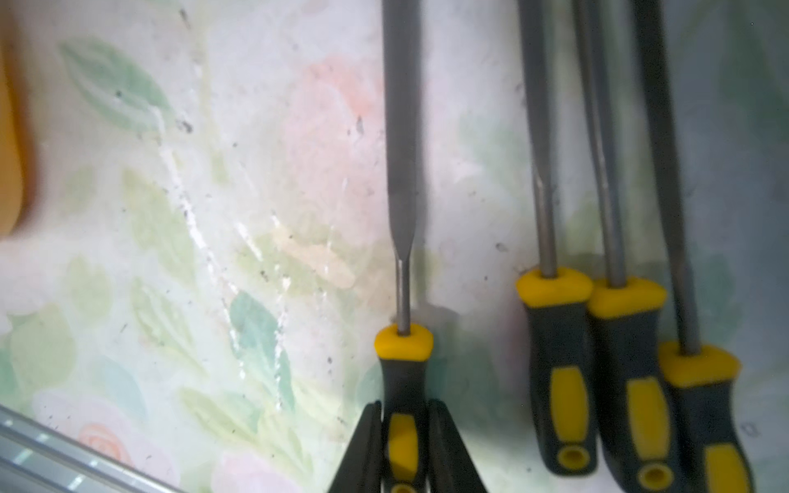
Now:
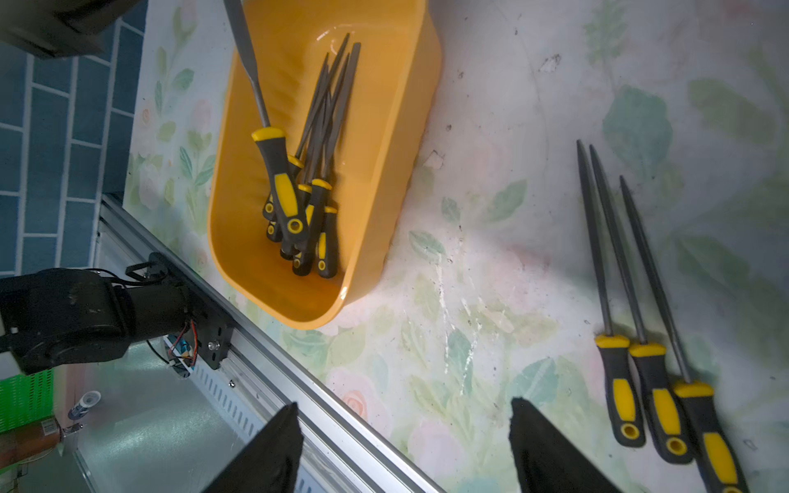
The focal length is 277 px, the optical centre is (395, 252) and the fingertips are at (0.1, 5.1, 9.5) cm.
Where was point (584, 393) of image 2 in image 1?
[491, 384]
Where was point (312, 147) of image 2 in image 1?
out of view
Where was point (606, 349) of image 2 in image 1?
[543, 309]
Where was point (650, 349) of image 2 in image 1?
[632, 298]
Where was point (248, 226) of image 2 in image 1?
out of view
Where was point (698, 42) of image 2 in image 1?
out of view
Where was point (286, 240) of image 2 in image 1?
out of view
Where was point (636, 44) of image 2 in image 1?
out of view
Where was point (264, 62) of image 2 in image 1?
out of view
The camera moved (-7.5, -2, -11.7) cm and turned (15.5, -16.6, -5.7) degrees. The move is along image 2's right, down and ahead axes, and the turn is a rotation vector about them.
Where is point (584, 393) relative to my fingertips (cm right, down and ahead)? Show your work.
Same point in image 1: (491, 384)
Lens distortion: small
With the camera's turn undone = (491, 384) rotated by (-15.5, 16.6, 5.7) degrees = (606, 550)
Parallax in y = 550 - 393 = 157 px
Pixels from centre = 550 - 252 = 298 px
Depth = (focal length · move down - pixels from centre · move ahead) / parallax = (277 · (-2) - 298 · (-11.7)) / 157 = (-554 - (-3486.6)) / 157 = 2932.6 / 157 = 18.7 cm
Right of the camera ≈ 12.8 cm
Down from the camera ≈ 8.9 cm
From the fingertips = (right, down, depth) - fingertips = (12.8, 8.9, 18.7) - (0.1, 5.1, 9.5) = (12.7, 3.8, 9.2) cm
Would closing now pinch that exact spot? no
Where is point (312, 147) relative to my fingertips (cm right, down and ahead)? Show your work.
Same point in image 1: out of view, so can't triangulate
Depth ≈ 26.5 cm
Right of the camera ≈ -7.9 cm
Down from the camera ≈ -9.3 cm
From the fingertips = (right, down, depth) - fingertips = (-7.9, -9.3, 26.5) - (0.1, 5.1, 9.5) = (-8.0, -14.4, 17.0) cm
Would closing now pinch that exact spot? no
